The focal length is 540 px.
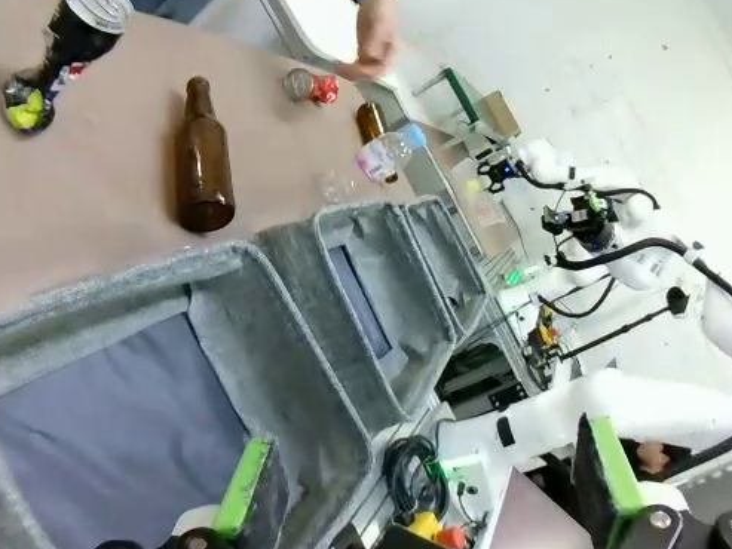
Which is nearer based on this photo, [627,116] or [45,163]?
[45,163]

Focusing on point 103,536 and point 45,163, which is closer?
point 103,536

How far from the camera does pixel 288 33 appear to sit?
1092 mm

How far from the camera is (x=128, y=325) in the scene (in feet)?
1.223

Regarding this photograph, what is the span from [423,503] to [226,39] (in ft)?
2.709

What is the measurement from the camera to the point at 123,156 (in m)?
0.460

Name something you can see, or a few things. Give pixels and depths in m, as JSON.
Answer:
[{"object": "red can", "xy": [311, 85], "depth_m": 0.829}, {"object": "dark can", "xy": [73, 36], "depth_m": 0.307}]

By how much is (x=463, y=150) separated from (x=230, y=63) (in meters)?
1.628

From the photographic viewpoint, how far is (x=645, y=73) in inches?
117.42

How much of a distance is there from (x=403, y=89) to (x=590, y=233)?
1192 millimetres

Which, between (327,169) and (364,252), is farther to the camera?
(327,169)

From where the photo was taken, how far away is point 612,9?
2.957m

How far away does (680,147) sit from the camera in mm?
2989

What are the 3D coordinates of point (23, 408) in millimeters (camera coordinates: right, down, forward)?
(-209, 81, 275)

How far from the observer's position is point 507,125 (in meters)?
2.742

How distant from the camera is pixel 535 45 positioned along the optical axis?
3.219 m

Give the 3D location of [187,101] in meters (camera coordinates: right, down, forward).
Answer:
(-0.193, -0.191, 0.547)

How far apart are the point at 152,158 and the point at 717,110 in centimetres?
353.8
